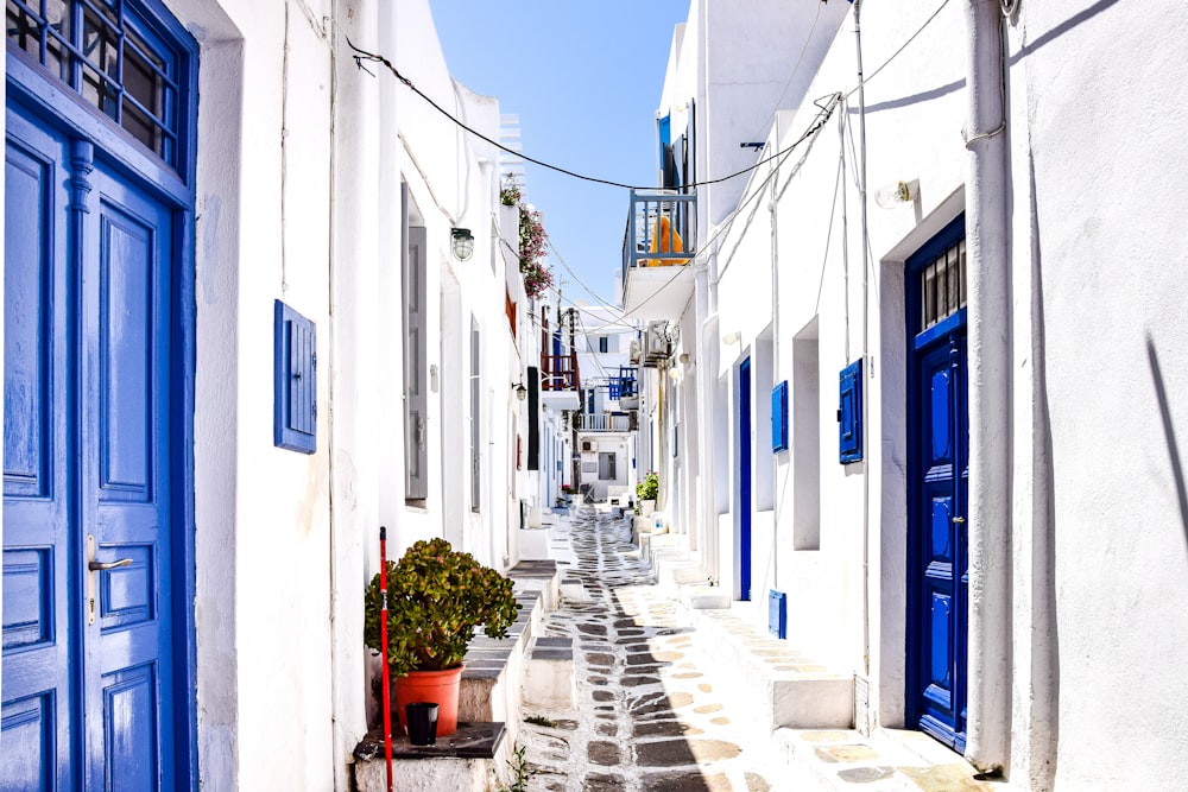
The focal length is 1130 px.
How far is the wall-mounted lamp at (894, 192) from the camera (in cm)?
512.5
